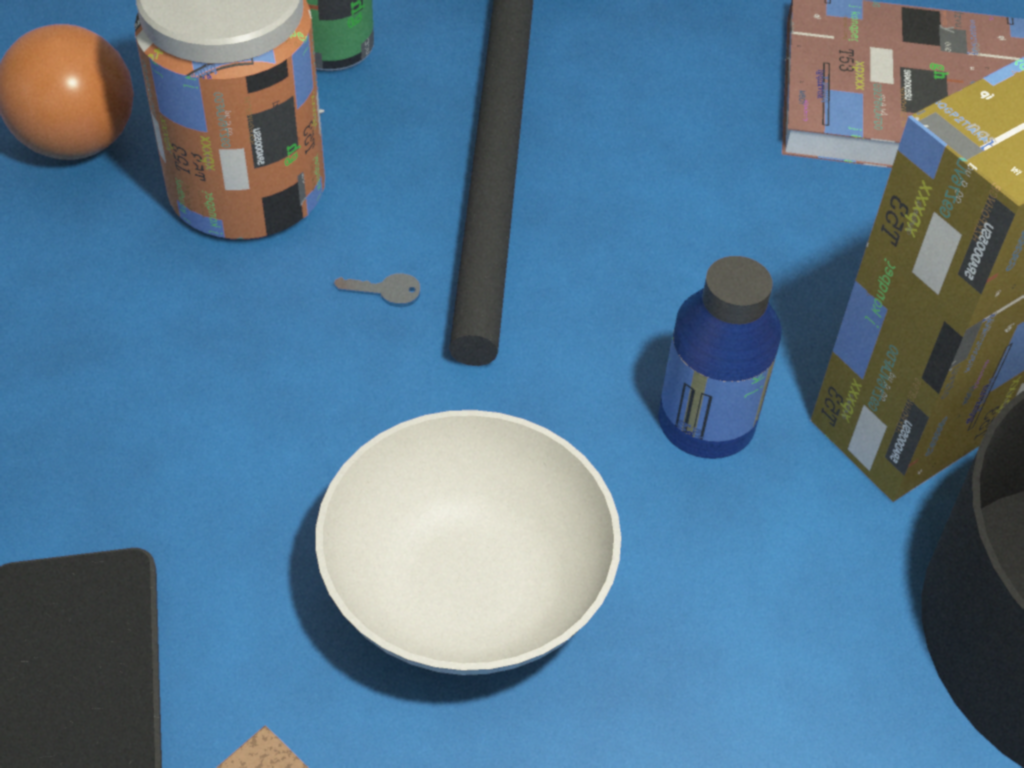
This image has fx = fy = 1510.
distance camera the key at <386, 289>
(a) 80.4 cm
(b) 125.2 cm
Answer: (a) 80.4 cm
Depth ordering question: the ball at <64, 91> in front of the surface at <611, 581> relative to the camera?
(a) Yes
(b) No
Answer: (b) No
Does the bottle at <720, 361> lie beyond 160 cm of the camera?
(a) Yes
(b) No
Answer: (b) No
Depth reading at the bowl at <468, 541>?
(a) 28.3 cm
(b) 44.8 cm
(c) 17.9 cm
(d) 70.9 cm
Answer: (d) 70.9 cm
which is deeper the surface at <534, 291> or the surface at <148, 562>
(a) the surface at <148, 562>
(b) the surface at <534, 291>
Answer: (b) the surface at <534, 291>
